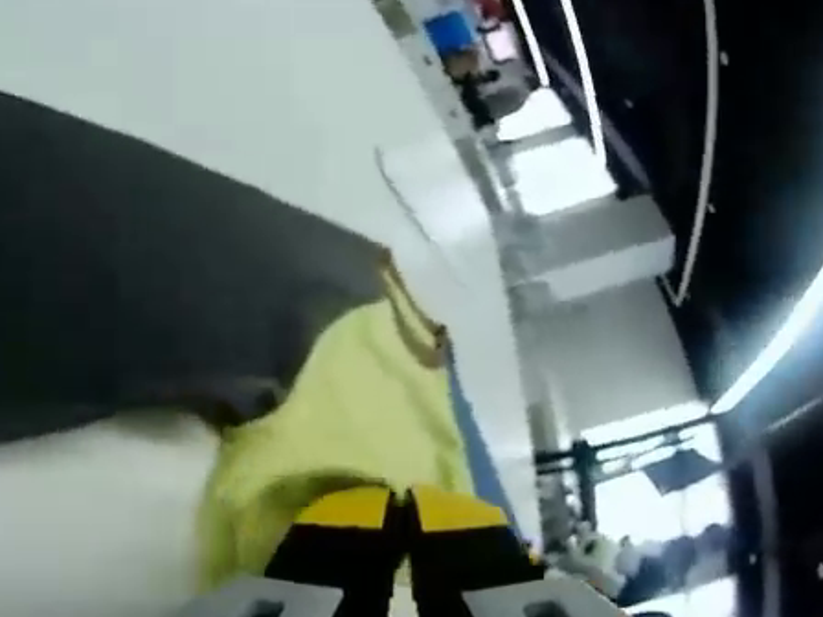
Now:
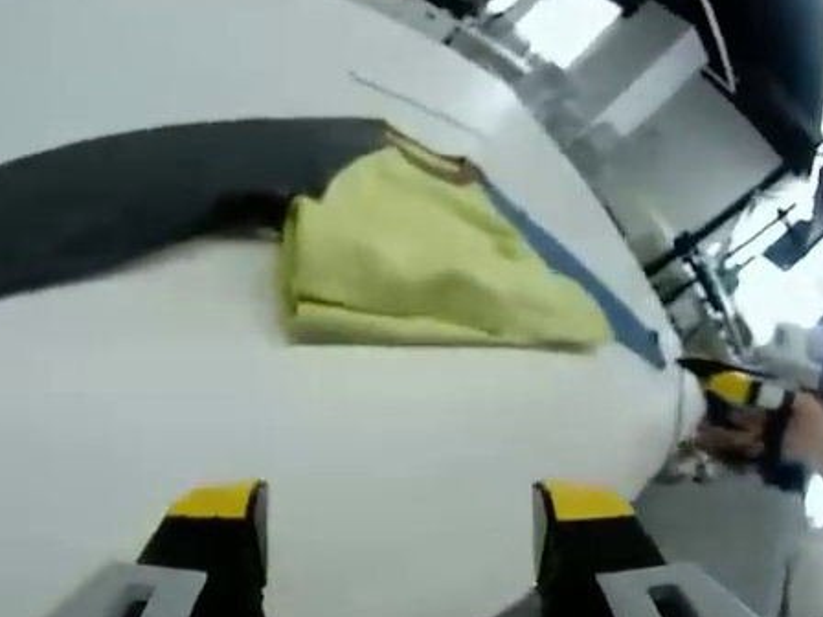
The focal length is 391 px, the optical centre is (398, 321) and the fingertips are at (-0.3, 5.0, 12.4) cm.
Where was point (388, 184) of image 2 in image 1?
[365, 355]
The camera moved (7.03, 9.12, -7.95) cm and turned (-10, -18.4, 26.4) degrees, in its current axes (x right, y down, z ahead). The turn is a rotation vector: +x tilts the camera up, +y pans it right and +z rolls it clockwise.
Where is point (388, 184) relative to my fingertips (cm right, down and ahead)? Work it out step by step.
Same point in image 1: (365, 355)
Lens distortion: small
Without the rotation = (365, 355) rotated by (10, 18.4, -26.4) degrees = (492, 271)
Shift in x = 492 - 388 = 104 px
Pixels from centre = 492 - 398 = 94 px
Depth = (focal length · move right - pixels from centre · move ahead) / shift = (391 · 7.03 - 94 · (-7.95)) / 104 = (2748.73 - (-747.3)) / 104 = 3496.03 / 104 = 33.6 cm
Right of the camera ≈ -0.9 cm
Down from the camera ≈ -12.3 cm
Offset = (right, down, depth) - fingertips = (-0.9, -12.3, 33.6) - (-0.3, 5.0, 12.4) = (-0.6, -17.3, 21.2) cm
Between the fingers? no
